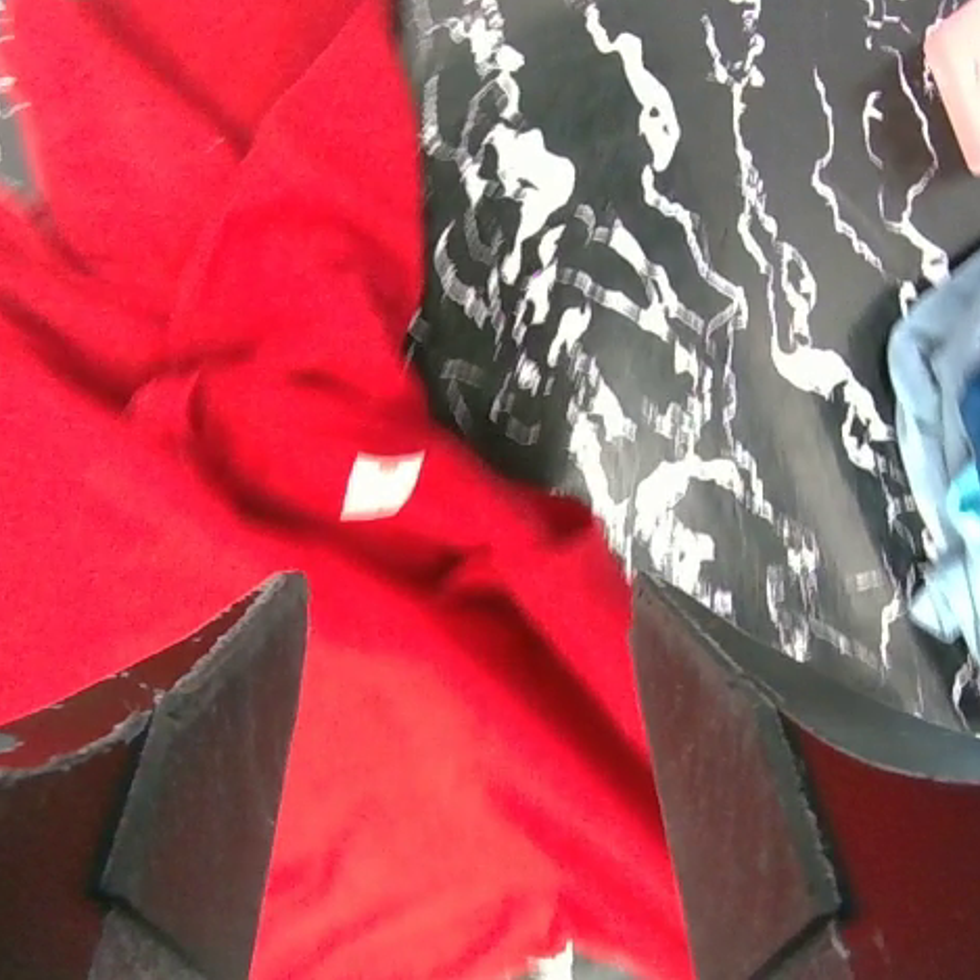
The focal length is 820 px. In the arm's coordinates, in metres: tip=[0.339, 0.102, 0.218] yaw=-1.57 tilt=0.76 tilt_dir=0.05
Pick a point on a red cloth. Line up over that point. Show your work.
Red cloth: at (86, 414)
Going straight down, the gripper lands at: (490, 493)
Gap right in the picture ≈ -0.168 m
Gap up in the picture ≈ 0.029 m
Picture right, in the arm's axes = (cos(yaw), sin(yaw)) = (cos(-1.57), sin(-1.57)) = (0.001, -1.000)
Picture up, in the arm's axes = (-sin(yaw), cos(yaw)) = (1.000, 0.001)
Move = gap right × picture right + gap up × picture up = -0.168 × (0.001, -1.000) + 0.029 × (1.000, 0.001) = (0.029, 0.168) m
New position = tip + move = (0.339, 0.102) + (0.029, 0.168) = (0.368, 0.270) m
Distance to move = √(0.029² + 0.168²) = 0.170 m
Already lined up (within 0.02 m)? 0.170 ≥ 0.02, so no
